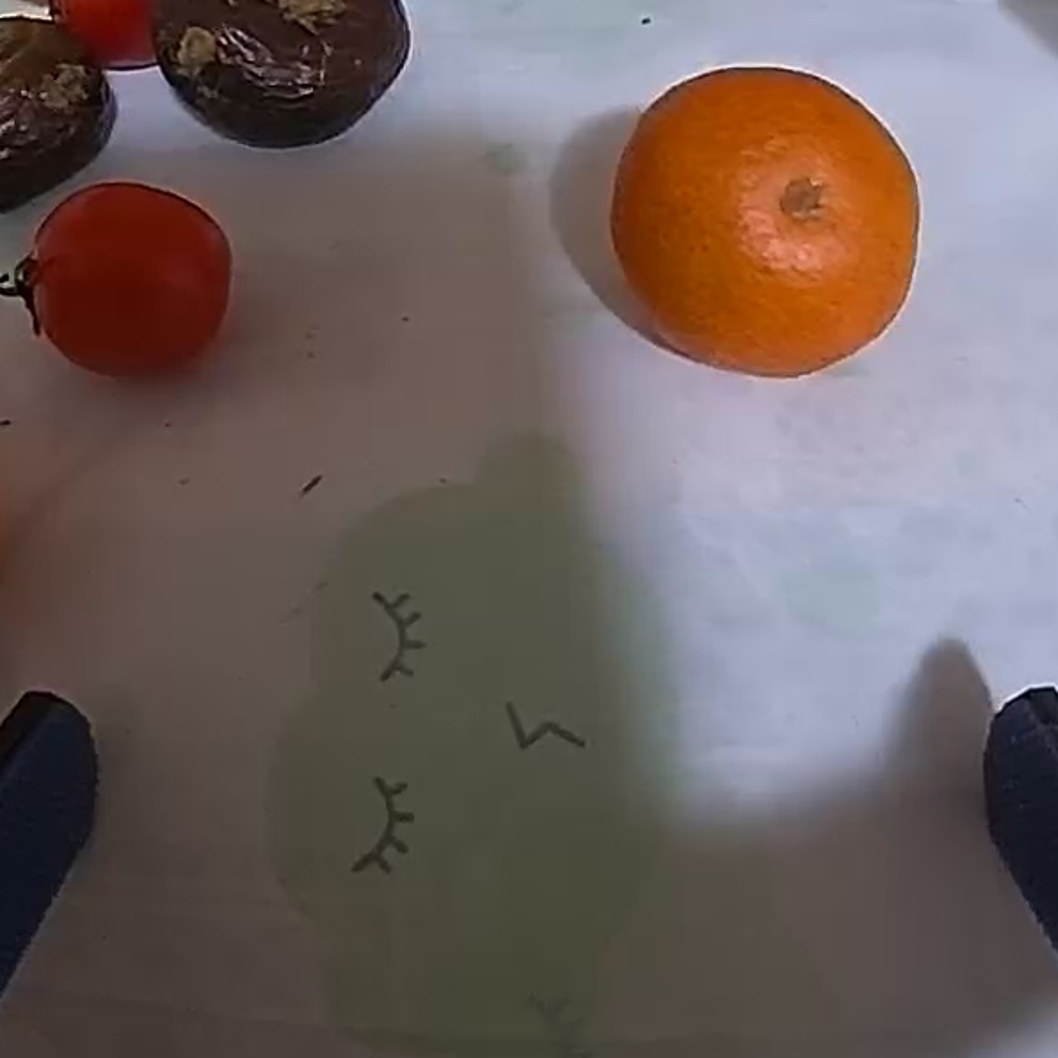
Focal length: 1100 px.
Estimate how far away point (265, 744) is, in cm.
11.6
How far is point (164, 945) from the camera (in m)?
0.103
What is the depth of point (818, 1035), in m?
0.096
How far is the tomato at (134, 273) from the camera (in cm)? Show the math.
True size ≈ 2.6 cm
Endpoints: (74, 363), (185, 197)
Size in the image = √((185 − 74)² + (363 − 197)²) = 200 px
Depth = focal length × true size / size in the image = 1100 × 2.6 / 200 = 14.3 cm
